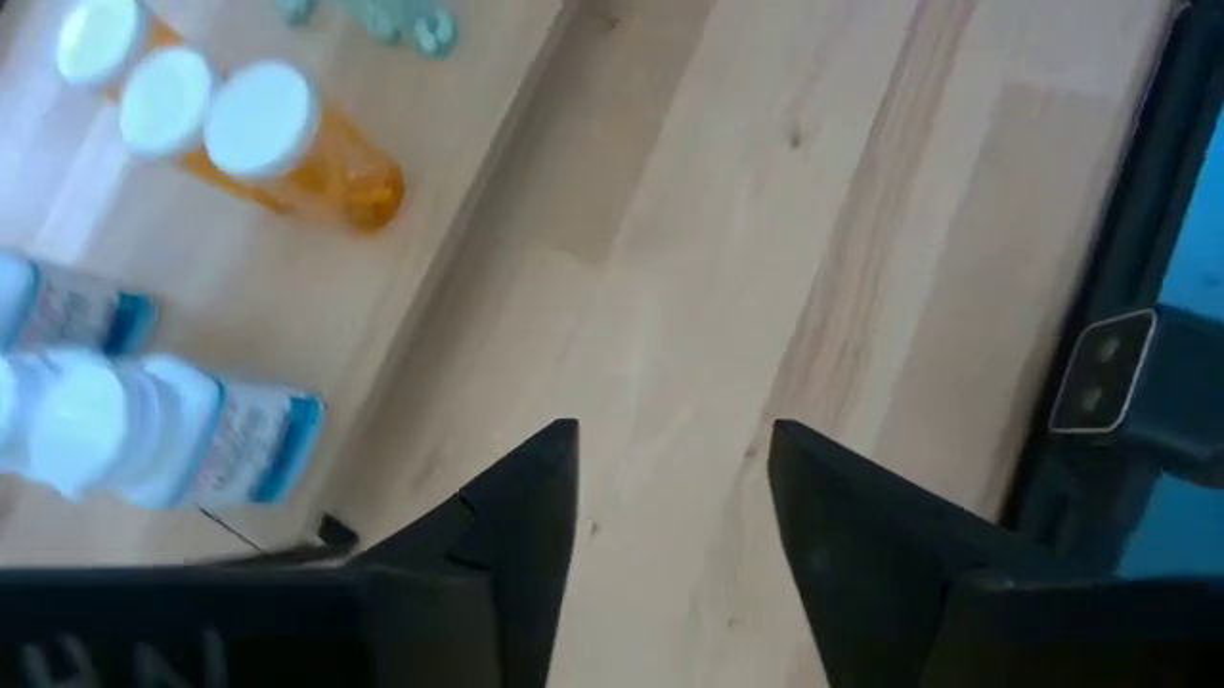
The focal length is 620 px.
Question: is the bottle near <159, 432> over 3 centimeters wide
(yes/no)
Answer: yes

